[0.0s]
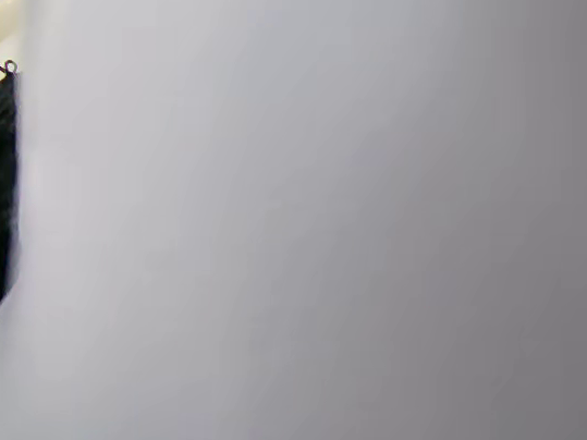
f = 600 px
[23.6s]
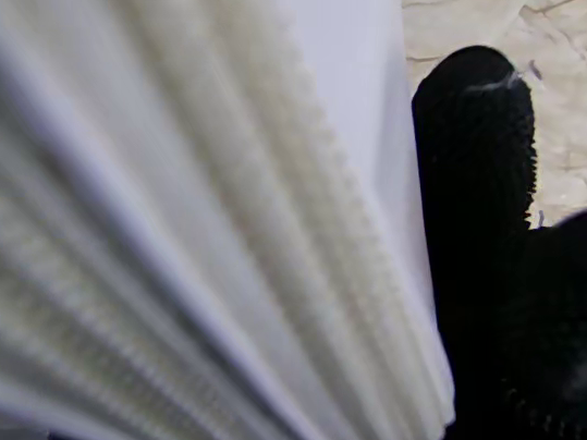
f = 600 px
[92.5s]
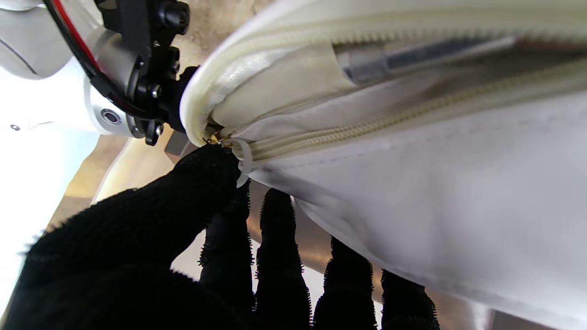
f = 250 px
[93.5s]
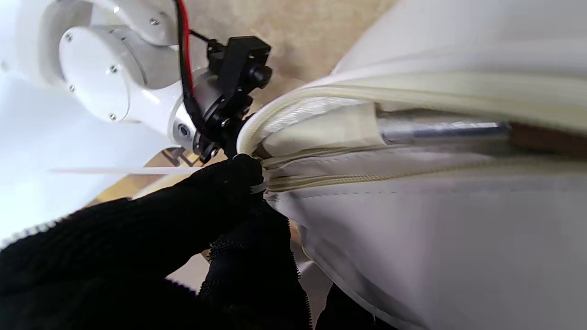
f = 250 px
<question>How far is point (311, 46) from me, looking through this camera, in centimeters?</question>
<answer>23.3 cm</answer>
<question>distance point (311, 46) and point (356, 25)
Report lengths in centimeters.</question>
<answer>5.5 cm</answer>
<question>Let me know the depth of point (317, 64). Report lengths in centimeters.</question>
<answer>24.2 cm</answer>
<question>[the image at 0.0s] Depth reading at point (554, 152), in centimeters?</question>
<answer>6.1 cm</answer>
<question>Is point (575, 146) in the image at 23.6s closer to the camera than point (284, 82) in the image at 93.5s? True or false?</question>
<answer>true</answer>
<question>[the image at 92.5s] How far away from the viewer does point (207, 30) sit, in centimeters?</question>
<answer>27.3 cm</answer>
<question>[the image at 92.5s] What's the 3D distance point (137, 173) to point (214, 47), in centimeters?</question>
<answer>70.0 cm</answer>
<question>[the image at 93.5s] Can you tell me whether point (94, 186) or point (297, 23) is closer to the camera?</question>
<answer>point (297, 23)</answer>
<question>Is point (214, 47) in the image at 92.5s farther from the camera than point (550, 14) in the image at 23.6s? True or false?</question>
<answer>true</answer>
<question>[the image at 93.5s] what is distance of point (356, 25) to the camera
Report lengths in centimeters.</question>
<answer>18.8 cm</answer>
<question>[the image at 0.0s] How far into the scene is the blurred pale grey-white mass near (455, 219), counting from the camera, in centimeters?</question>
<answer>6.1 cm</answer>
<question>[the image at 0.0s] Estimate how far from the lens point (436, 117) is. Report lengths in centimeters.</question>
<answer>6.1 cm</answer>
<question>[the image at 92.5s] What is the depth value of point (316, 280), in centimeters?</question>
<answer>49.7 cm</answer>
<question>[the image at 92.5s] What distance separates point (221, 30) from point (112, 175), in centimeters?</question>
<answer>78.8 cm</answer>
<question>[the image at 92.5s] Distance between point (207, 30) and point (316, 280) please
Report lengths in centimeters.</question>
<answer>45.6 cm</answer>
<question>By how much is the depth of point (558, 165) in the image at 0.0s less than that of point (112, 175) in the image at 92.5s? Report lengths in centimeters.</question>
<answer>77.5 cm</answer>
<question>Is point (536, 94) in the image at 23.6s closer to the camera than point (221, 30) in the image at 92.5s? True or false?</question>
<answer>true</answer>
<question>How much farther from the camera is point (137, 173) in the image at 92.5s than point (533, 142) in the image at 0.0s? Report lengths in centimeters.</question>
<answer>77.9 cm</answer>
